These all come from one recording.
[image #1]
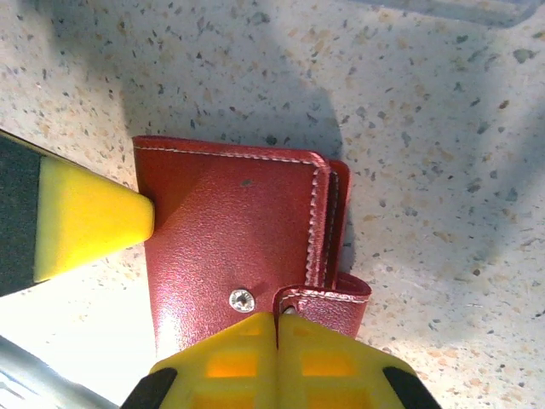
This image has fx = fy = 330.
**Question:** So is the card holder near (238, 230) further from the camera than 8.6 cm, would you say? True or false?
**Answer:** true

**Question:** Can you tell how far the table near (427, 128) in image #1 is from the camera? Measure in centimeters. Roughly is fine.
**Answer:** 9 cm

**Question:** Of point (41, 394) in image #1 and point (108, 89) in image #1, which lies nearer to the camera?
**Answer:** point (108, 89) in image #1

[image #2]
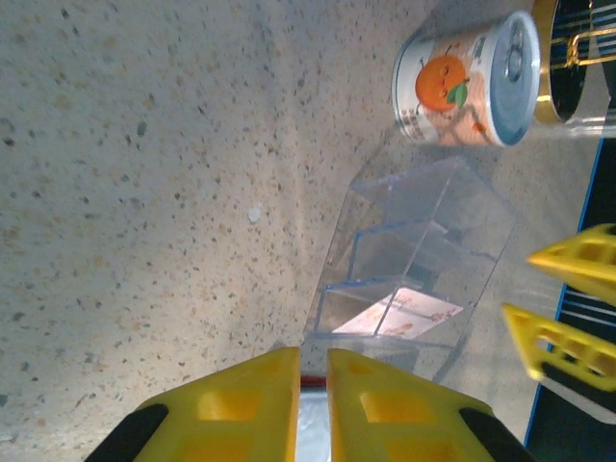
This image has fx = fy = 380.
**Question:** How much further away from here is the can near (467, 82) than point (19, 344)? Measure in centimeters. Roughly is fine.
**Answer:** 8 cm

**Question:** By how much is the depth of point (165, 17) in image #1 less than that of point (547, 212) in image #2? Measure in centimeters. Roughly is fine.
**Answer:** 40 cm

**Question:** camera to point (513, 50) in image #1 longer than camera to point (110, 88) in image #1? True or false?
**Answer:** false

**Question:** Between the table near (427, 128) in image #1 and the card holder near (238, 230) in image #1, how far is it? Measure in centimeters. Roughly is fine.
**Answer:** 6 cm

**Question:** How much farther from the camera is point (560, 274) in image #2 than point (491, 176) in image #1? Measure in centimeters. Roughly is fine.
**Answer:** 10 cm

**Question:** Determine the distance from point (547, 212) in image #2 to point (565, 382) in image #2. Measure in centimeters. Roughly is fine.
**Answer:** 42 cm

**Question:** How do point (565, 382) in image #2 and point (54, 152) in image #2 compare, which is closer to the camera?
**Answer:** point (54, 152) in image #2

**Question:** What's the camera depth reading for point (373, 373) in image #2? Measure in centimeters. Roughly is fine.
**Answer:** 7 cm

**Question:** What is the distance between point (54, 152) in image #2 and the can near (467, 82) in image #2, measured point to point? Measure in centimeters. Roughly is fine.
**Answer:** 20 cm

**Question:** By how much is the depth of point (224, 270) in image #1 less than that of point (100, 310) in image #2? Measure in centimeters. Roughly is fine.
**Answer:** 3 cm

